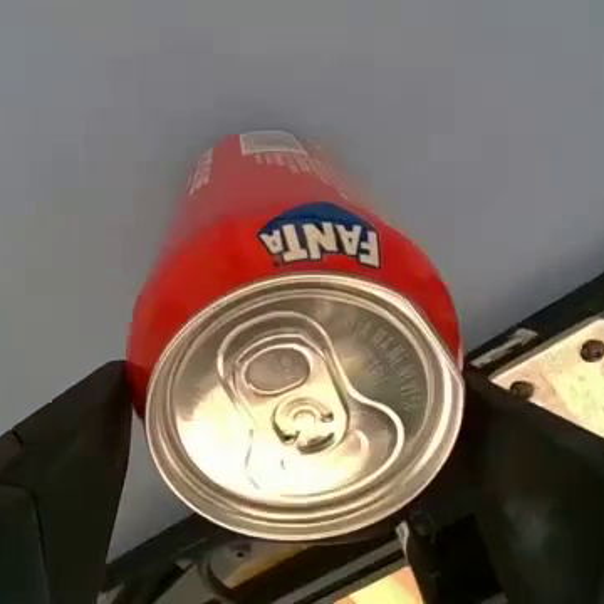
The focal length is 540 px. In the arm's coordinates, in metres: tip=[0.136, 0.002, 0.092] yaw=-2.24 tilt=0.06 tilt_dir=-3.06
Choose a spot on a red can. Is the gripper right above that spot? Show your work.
Red can: pixel (294, 359)
Where the gripper would land: (298, 395)
Gap right in the image ≈ -0.004 m
Gap up in the image ≈ 0.021 m
Image right, in the arm's axes = (cos(yaw), sin(yaw)) = (cos(-2.24), sin(-2.24)) = (-0.620, -0.784)
Image up, in the arm's axes = (-sin(yaw), cos(yaw)) = (0.784, -0.620)
Move = gap right × image right + gap up × image up = -0.004 × (-0.620, -0.784) + 0.021 × (0.784, -0.620) = (0.019, -0.010) m
Goal = tip + move = (0.136, 0.002) + (0.019, -0.010) = (0.155, -0.008) m
Distance to move = √(0.019² + (-0.010)²) = 0.021 m
Lined up (within 0.02 m)? 0.021 ≥ 0.02, so no
